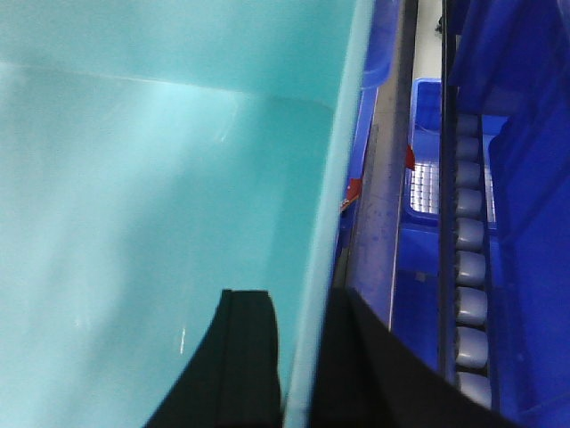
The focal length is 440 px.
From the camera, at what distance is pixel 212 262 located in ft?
0.691

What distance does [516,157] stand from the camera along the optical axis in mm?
414

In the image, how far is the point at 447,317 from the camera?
373 mm

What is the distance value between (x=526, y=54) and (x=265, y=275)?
336 millimetres

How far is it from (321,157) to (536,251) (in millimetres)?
222

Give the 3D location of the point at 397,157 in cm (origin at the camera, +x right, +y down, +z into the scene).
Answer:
(10.6, -3.9, 41.2)

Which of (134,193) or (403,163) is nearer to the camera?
(134,193)

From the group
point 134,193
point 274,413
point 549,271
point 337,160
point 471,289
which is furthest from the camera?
point 471,289

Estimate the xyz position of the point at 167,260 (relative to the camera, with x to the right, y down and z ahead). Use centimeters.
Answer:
(-5.6, 3.0, 21.3)

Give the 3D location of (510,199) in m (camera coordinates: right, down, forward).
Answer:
(0.208, 0.000, 0.409)

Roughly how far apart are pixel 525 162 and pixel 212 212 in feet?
0.998

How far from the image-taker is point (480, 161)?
476 mm

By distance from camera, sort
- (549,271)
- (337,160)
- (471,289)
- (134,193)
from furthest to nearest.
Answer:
(471,289), (549,271), (134,193), (337,160)

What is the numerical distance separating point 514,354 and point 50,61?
37.2cm

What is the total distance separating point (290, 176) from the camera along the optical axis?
0.697 feet

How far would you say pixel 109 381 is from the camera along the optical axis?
0.214 metres

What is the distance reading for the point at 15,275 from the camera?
20.9cm

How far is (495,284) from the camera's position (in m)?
0.390

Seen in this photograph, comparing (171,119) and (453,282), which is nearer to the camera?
(171,119)

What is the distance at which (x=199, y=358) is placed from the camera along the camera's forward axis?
0.085 metres

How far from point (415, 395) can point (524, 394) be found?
1.019ft

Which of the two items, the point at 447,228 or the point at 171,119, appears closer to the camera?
the point at 171,119

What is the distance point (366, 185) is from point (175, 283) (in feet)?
0.748
